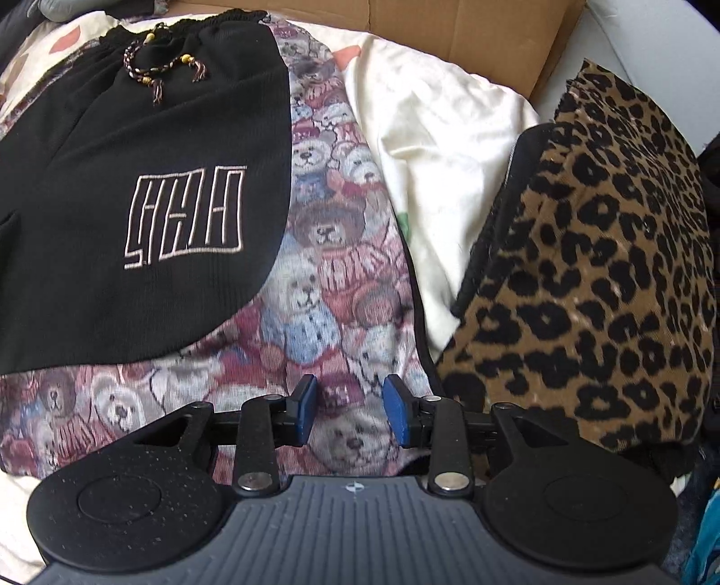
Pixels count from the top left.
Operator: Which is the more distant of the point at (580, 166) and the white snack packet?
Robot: Not found
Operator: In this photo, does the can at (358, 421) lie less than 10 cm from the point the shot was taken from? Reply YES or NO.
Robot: No can in this image
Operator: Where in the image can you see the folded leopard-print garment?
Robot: (598, 269)
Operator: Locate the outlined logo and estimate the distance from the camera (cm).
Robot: (189, 216), 19.0 cm
